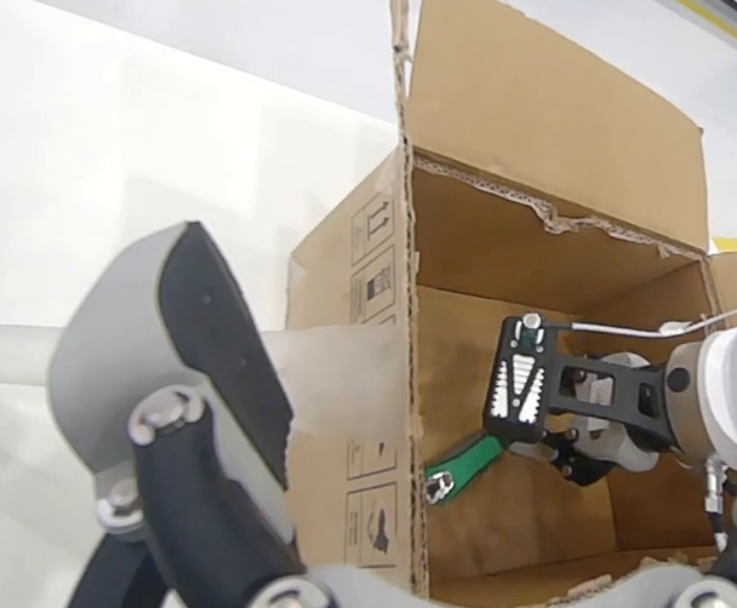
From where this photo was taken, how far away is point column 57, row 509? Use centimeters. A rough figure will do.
approx. 34 cm

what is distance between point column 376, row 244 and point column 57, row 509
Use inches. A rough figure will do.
approx. 8 in

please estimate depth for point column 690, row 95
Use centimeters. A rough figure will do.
approx. 237 cm

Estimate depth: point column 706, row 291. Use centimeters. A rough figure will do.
approx. 42 cm

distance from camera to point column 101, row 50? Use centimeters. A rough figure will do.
approx. 43 cm

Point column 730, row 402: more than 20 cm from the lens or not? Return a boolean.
true

